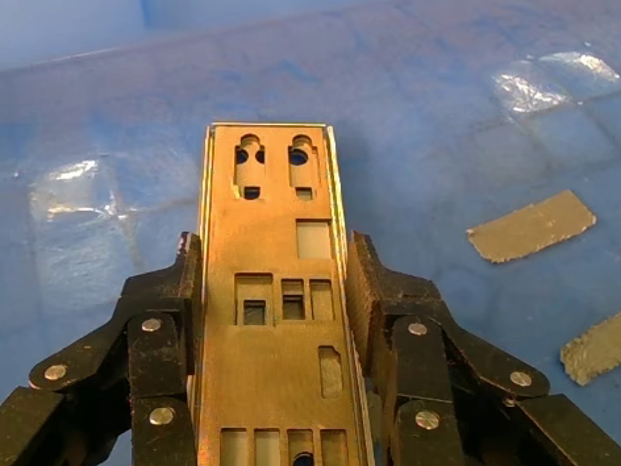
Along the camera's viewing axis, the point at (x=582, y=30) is 304 millimeters out.
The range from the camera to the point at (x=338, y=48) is 284 millimeters.
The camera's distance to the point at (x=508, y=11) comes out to 313 millimeters.
